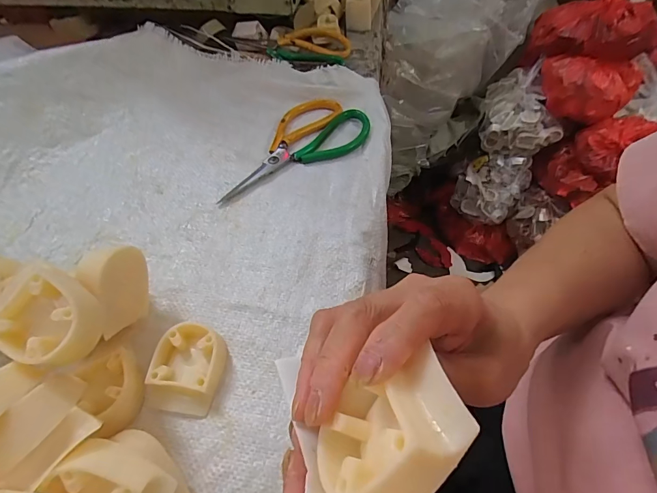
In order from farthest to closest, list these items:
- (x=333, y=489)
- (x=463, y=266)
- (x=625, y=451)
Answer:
(x=463, y=266)
(x=625, y=451)
(x=333, y=489)

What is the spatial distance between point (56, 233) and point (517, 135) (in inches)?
41.11

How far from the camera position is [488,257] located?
118.2 cm

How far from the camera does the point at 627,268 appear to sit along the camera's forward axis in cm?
27.5

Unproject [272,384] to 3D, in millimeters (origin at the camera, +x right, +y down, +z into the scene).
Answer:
(-41, 101, 281)

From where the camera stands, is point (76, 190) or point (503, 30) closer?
point (76, 190)

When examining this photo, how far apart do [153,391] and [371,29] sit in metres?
0.58

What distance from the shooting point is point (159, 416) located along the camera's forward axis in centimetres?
27.1

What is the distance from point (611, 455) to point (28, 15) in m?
0.94

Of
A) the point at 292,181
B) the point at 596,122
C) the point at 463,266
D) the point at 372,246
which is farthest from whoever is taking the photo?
the point at 463,266

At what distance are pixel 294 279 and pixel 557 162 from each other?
98.2 cm

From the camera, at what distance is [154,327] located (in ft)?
1.03

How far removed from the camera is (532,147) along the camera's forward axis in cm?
104.7

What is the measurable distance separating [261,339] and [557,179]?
103.4 cm

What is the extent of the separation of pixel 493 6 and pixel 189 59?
952 millimetres

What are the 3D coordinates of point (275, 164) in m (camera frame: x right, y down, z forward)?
(-0.057, -0.089, 0.412)

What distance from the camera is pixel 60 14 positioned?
2.087 ft

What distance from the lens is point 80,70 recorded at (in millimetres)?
462

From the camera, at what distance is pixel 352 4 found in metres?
0.58

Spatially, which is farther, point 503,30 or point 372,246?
point 503,30

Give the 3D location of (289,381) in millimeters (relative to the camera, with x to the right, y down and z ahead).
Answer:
(-20, 68, 195)

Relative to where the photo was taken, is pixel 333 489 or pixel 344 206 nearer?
pixel 333 489

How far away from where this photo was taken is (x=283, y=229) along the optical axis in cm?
36.7
